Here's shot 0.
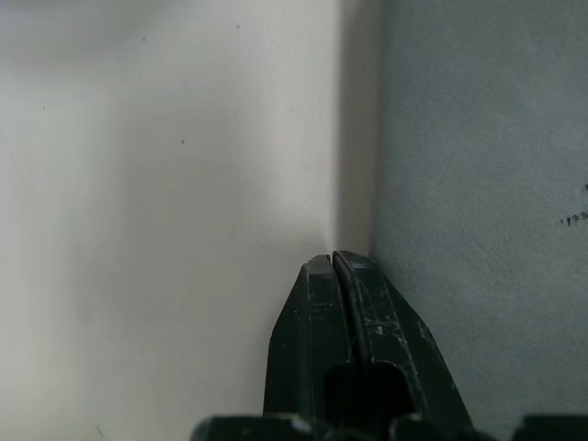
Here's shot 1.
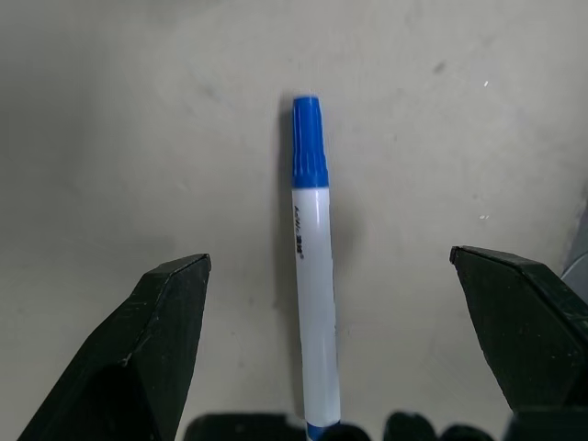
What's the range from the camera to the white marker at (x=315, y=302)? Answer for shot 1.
13.4 centimetres
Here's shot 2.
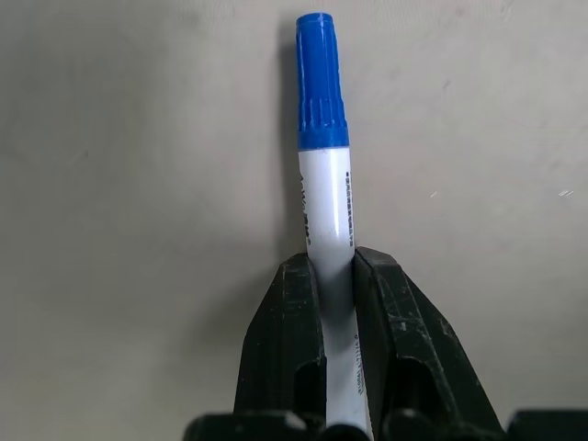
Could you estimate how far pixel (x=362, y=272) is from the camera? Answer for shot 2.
8.8 centimetres
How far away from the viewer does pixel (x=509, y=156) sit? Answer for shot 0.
8.6 centimetres
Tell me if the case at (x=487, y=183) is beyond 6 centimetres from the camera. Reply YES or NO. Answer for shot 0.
YES
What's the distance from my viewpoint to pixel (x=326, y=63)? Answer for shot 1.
13.6 centimetres
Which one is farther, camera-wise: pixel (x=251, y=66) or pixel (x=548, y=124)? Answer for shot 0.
pixel (x=251, y=66)
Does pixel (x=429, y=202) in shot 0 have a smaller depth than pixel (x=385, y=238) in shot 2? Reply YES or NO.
YES
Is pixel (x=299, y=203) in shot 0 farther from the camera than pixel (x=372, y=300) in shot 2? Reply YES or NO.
YES
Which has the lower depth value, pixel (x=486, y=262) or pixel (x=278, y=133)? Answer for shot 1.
pixel (x=486, y=262)
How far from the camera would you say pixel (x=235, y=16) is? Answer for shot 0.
10.7 centimetres
